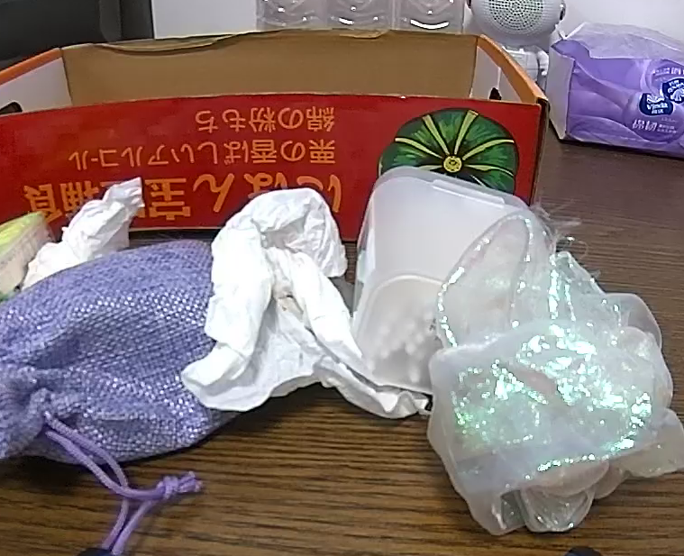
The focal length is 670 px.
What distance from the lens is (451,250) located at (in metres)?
0.20

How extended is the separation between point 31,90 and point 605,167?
39.3cm

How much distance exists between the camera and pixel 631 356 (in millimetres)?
134

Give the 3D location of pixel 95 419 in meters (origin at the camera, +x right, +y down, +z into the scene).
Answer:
(-0.064, 0.035, 0.163)

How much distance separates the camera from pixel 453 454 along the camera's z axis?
0.468 ft

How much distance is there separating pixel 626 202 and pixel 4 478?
1.122 ft

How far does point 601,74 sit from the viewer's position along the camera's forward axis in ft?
1.44

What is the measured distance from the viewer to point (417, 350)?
188 mm

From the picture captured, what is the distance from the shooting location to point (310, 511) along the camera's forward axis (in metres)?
0.16

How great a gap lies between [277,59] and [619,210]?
262mm

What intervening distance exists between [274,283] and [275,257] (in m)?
0.01

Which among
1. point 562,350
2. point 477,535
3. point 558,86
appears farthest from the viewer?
point 558,86

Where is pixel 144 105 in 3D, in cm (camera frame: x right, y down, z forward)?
(-8.2, -7.5, 26.9)

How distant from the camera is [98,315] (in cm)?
17.3

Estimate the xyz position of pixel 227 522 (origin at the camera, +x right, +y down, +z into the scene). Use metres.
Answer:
(-0.029, 0.061, 0.160)

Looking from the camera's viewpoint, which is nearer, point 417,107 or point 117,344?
point 117,344

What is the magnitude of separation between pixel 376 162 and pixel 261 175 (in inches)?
1.92

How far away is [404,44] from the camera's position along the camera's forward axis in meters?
0.46

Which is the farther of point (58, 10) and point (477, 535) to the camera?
point (58, 10)

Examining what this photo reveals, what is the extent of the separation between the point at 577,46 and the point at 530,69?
0.375ft

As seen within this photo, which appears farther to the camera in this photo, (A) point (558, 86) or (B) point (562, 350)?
(A) point (558, 86)

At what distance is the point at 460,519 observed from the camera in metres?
0.16

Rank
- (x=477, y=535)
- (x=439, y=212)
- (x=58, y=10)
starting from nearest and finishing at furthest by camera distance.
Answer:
1. (x=477, y=535)
2. (x=439, y=212)
3. (x=58, y=10)
